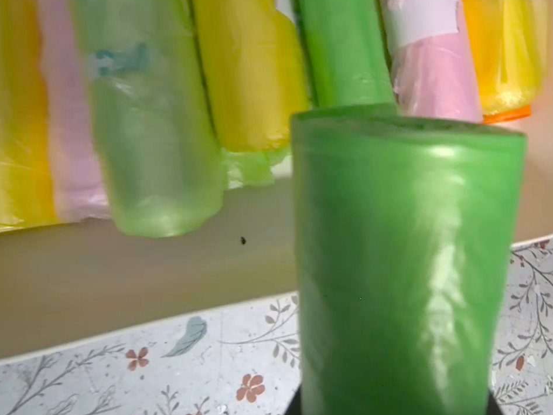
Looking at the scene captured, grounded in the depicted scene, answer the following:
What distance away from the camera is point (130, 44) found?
18.0cm

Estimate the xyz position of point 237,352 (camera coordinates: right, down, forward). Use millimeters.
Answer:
(-20, 84, 277)

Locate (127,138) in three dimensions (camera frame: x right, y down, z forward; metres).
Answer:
(-0.058, -0.028, 0.184)

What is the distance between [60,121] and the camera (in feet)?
0.737

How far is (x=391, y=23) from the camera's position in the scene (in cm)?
20.3

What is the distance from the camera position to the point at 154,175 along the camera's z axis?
18.7cm

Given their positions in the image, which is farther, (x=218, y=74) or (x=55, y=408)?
(x=55, y=408)

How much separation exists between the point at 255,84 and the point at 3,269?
0.508 ft

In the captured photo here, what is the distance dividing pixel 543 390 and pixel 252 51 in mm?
321

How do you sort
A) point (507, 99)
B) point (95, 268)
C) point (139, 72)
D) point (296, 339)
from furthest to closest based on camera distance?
1. point (296, 339)
2. point (95, 268)
3. point (507, 99)
4. point (139, 72)

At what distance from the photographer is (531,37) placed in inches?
7.81

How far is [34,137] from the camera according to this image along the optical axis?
9.09 inches

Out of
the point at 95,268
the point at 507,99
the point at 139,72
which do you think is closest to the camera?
the point at 139,72

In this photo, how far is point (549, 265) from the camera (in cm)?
28.8

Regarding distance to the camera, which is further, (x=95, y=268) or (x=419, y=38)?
(x=95, y=268)

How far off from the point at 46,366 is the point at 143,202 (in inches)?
5.30

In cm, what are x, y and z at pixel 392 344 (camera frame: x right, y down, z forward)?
(1.8, 1.9, 6.0)

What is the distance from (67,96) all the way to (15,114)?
0.080ft

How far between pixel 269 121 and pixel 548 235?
0.573ft

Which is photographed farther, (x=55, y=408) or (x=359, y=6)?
(x=55, y=408)

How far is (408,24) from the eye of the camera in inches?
7.75

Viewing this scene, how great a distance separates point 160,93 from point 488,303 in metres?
0.161

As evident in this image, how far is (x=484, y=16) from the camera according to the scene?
0.649ft
